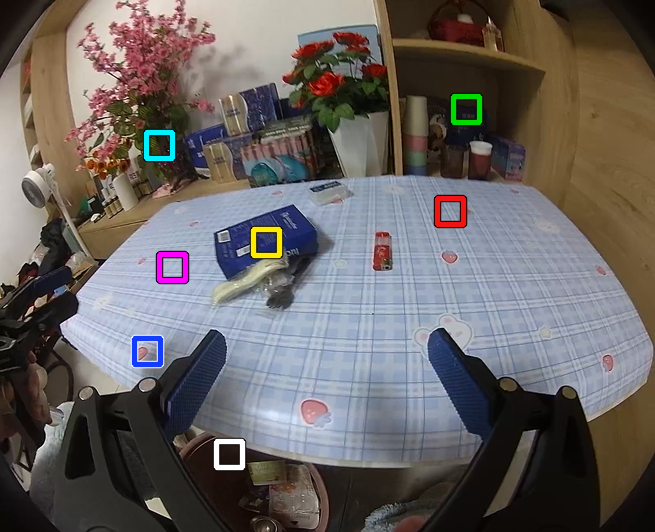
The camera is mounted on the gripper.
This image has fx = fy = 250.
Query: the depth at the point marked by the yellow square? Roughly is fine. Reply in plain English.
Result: Relative to the camera, the point marked by the yellow square sits at a depth of 36 cm.
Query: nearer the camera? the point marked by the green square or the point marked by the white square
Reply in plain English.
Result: Weighing the point marked by the green square against the point marked by the white square for camera distance, the nearer is the point marked by the white square.
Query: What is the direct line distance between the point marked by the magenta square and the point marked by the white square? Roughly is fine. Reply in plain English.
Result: The point marked by the magenta square and the point marked by the white square sit about 38 cm from each other.
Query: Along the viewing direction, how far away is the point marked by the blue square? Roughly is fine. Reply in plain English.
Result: Looking through the camera, the point marked by the blue square is about 27 cm away.
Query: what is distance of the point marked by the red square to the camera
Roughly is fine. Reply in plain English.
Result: By my estimate, the point marked by the red square is 44 cm from the camera.
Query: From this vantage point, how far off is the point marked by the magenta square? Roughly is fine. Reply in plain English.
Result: From where the picture was taken, the point marked by the magenta square is about 42 cm away.
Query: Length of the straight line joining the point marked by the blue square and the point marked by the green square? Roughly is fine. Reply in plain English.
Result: The 3D distance between the point marked by the blue square and the point marked by the green square comes to 104 cm.
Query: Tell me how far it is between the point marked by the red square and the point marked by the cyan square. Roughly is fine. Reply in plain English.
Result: As the crow flies, the point marked by the red square to the point marked by the cyan square is 119 cm.
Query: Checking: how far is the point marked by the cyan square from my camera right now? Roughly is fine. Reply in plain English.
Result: In this image, the depth of the point marked by the cyan square is roughly 88 cm.
